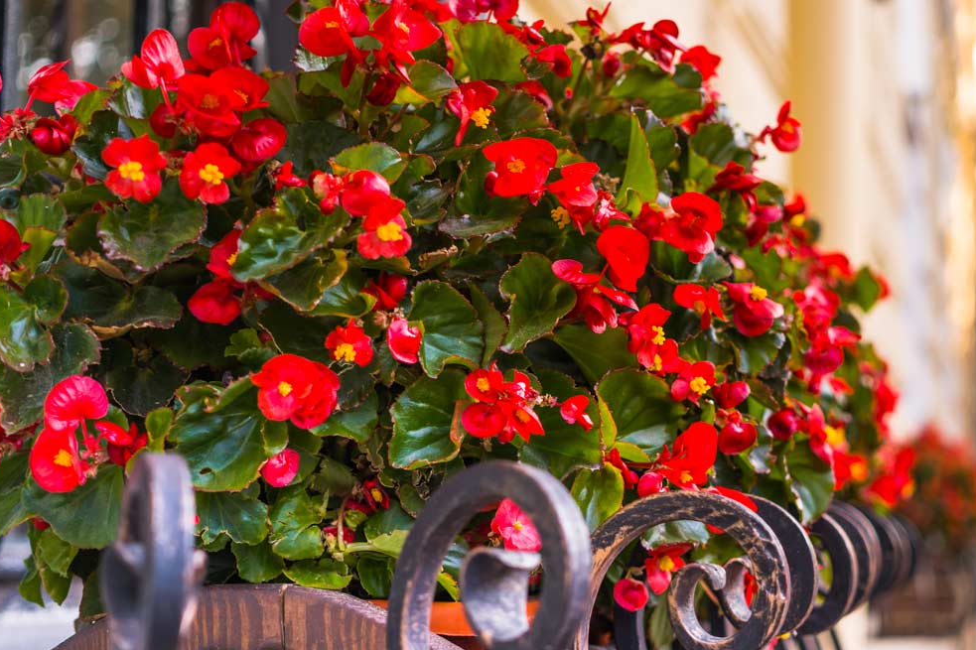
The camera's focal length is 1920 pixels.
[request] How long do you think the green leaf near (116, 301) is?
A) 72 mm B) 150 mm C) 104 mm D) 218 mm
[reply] A) 72 mm
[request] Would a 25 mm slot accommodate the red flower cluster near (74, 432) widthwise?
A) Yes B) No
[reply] B) No
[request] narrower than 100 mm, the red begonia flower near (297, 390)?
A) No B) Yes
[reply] B) Yes
